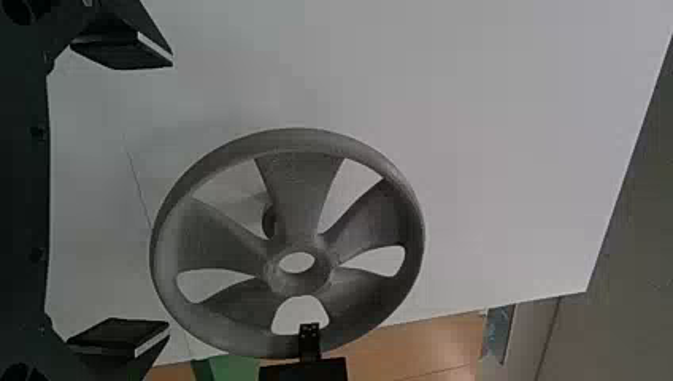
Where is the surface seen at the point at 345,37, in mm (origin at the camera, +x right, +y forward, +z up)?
(12, 427, 195)

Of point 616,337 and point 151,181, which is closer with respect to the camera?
point 151,181

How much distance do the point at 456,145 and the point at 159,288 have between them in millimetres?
434

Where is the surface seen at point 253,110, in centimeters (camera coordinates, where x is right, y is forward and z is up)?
(-10.7, 44.4, 10.7)

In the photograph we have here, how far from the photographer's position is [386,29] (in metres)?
0.432

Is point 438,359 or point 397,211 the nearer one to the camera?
point 397,211

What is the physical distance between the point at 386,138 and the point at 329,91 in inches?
4.24

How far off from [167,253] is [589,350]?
1723mm

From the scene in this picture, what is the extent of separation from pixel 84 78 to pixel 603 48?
0.697 metres

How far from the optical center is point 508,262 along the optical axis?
25.28 inches

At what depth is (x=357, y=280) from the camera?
421 mm

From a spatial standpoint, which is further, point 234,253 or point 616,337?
point 616,337

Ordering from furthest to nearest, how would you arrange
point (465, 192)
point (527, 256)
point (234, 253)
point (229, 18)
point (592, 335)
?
point (592, 335) → point (527, 256) → point (465, 192) → point (229, 18) → point (234, 253)

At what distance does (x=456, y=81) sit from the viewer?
47.7cm

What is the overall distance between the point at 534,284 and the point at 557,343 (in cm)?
119.2

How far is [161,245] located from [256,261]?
91 millimetres

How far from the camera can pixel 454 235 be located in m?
0.592

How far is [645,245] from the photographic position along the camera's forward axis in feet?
3.865

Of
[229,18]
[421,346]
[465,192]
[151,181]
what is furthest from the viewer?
[421,346]

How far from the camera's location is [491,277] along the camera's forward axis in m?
0.650

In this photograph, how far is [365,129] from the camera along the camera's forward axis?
0.482m

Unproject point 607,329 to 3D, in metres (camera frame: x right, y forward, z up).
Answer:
(1.061, 1.327, -0.534)

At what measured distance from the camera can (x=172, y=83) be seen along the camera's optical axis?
41.4 cm
